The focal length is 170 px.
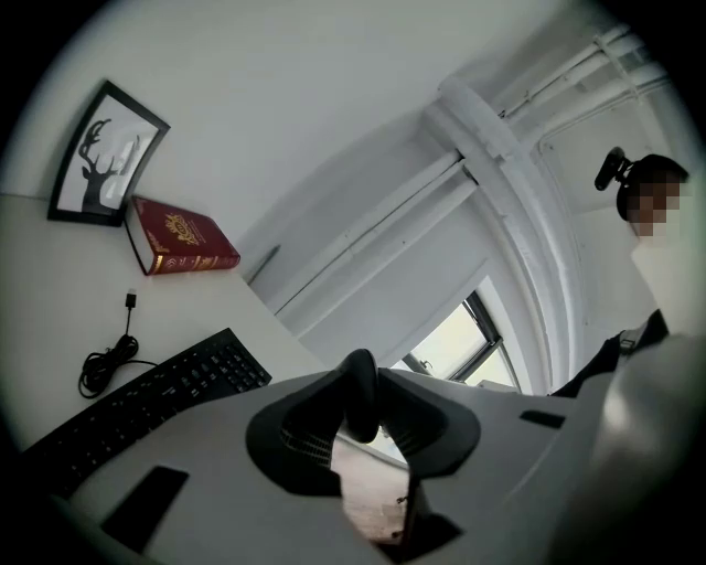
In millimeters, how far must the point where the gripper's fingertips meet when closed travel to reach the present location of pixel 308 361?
402

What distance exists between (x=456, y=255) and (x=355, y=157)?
912mm

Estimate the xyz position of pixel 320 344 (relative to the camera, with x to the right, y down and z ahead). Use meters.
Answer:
(-0.249, 0.414, 1.108)

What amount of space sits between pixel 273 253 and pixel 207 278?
2.379 ft

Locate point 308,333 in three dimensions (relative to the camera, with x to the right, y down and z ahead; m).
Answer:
(-0.328, 0.332, 1.091)

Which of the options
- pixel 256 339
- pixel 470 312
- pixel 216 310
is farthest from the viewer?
pixel 470 312

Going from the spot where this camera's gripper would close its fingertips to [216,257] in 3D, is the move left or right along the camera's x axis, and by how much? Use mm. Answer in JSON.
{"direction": "left", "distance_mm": 343}

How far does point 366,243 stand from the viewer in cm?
81.6

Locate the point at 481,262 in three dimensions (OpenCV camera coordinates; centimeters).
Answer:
(95.4, -17.9, 108.9)

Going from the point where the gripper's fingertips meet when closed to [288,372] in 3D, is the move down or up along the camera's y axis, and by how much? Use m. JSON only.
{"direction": "down", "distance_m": 0.148}

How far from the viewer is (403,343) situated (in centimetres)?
111.3

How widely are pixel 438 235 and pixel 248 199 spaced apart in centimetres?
109.8

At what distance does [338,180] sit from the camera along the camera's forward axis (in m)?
0.855

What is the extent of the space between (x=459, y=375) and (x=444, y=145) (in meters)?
2.069

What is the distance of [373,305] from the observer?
43.08 inches

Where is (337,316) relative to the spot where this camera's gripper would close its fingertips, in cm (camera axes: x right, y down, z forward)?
(-13.6, 15.1, 97.9)

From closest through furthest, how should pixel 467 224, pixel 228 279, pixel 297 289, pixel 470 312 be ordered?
pixel 228 279
pixel 297 289
pixel 467 224
pixel 470 312

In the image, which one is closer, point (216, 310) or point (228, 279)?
point (216, 310)

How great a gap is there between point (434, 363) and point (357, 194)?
1.685 metres

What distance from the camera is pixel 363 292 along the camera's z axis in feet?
3.541

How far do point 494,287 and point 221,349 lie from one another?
160.4cm

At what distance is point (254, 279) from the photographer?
100.8cm

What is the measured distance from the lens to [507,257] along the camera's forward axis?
1.097 meters

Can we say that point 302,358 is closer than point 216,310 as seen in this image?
No

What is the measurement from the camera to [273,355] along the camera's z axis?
0.342 m

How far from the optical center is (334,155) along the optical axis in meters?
0.621

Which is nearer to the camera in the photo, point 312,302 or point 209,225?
point 209,225
